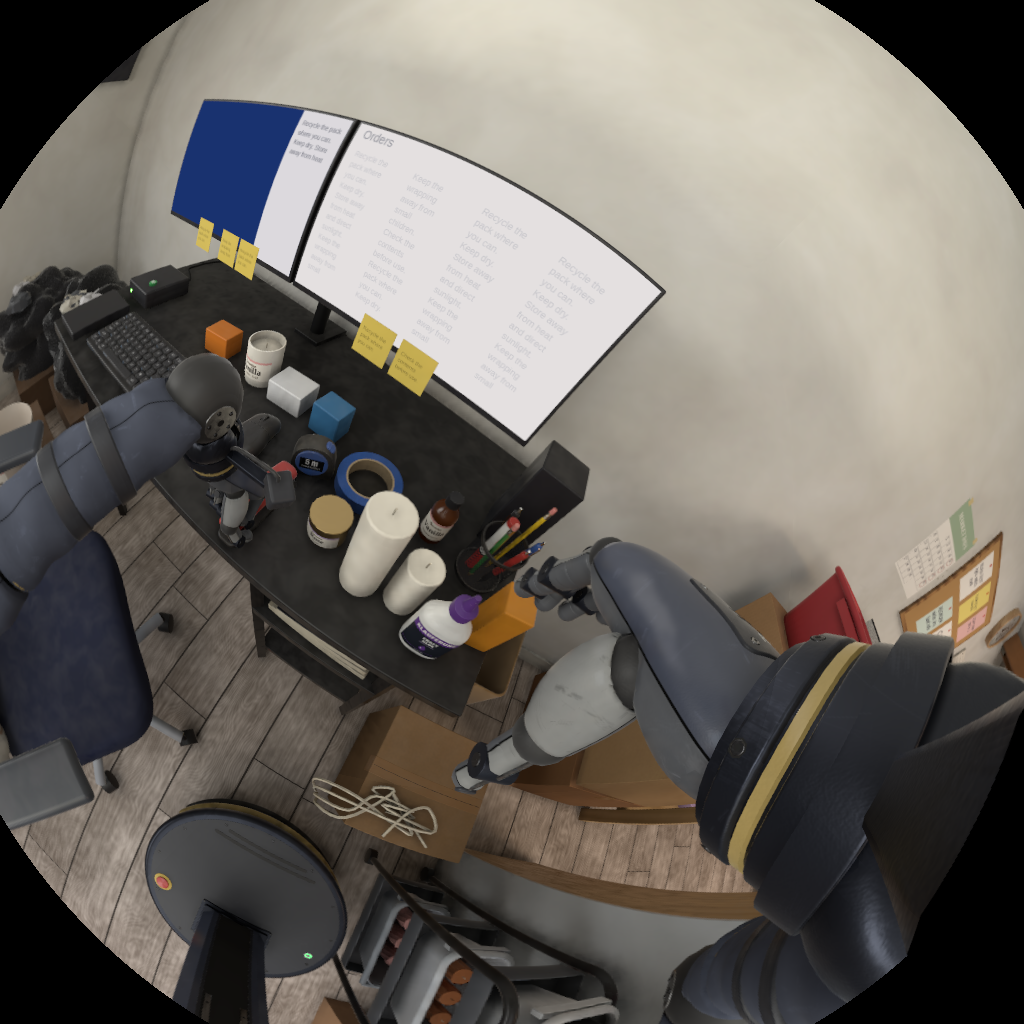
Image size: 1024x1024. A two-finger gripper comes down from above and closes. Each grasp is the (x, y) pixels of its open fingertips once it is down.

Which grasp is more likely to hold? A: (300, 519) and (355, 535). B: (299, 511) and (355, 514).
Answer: B

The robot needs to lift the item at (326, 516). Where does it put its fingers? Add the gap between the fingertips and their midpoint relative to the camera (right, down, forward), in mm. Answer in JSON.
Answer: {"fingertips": [[298, 528], [357, 529]], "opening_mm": 89, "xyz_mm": [-259, 24, 461]}

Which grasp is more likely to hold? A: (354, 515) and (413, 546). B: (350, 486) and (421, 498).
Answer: A

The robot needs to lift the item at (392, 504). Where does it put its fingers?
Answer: [[354, 509], [416, 545]]

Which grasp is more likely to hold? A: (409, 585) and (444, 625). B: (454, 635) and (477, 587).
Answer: B

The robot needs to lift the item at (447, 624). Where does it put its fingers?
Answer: [[447, 588], [483, 627]]

